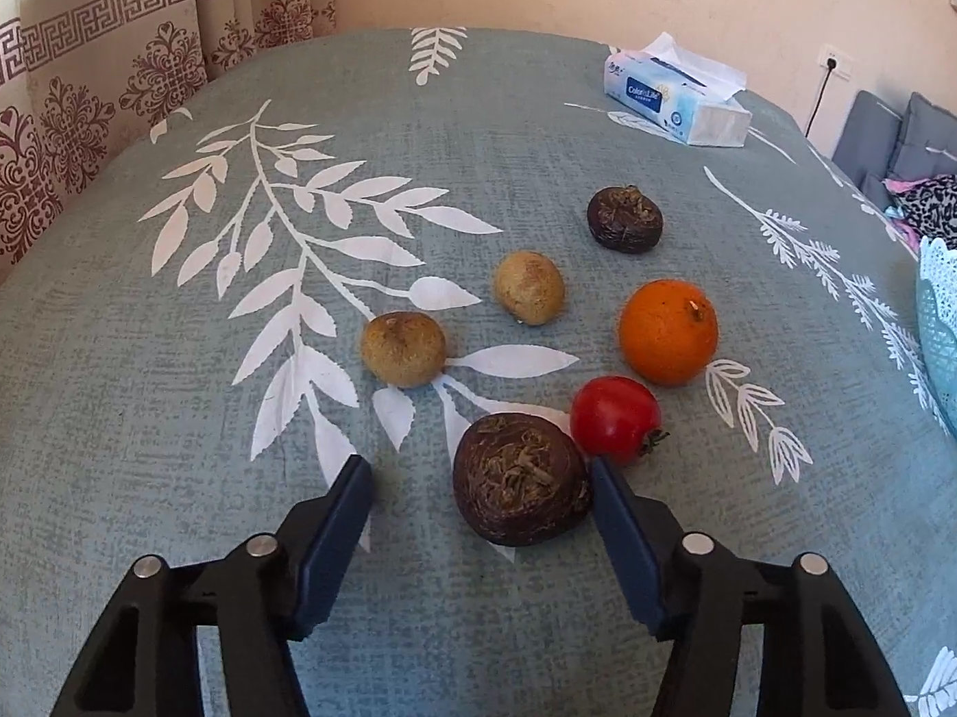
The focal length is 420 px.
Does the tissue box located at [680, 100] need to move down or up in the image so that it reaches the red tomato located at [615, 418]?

down

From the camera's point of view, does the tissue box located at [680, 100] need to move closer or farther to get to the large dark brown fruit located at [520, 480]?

closer

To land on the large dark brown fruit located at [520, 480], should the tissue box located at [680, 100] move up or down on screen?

down

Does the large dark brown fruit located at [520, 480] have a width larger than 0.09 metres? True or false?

False.

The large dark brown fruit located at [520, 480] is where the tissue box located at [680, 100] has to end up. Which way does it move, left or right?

left

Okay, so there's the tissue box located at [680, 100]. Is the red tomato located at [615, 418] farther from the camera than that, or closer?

closer

